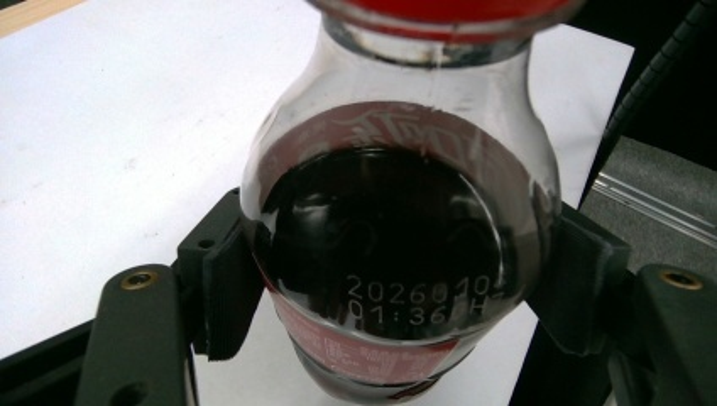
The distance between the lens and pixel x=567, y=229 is 3.2 in.
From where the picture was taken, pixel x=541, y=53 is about 14.1 in away.
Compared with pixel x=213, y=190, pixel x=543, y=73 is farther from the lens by 3.5 in.
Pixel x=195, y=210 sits 9.4 in from the camera.
